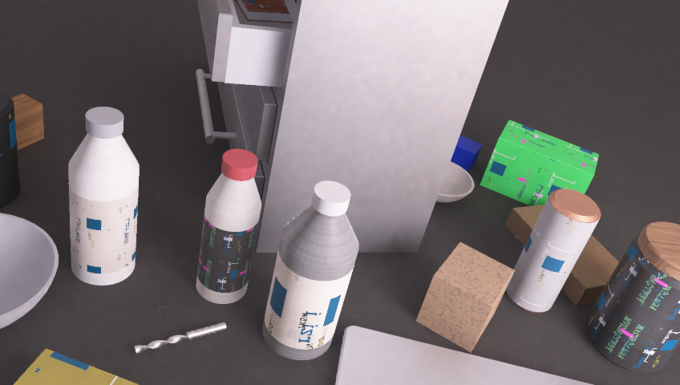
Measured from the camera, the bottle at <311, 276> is 54.6 cm away.
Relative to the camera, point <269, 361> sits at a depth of 59.7 cm.
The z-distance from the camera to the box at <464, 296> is 63.1 cm.
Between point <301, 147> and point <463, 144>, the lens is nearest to point <301, 147>.
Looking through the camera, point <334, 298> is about 57.0 cm away.
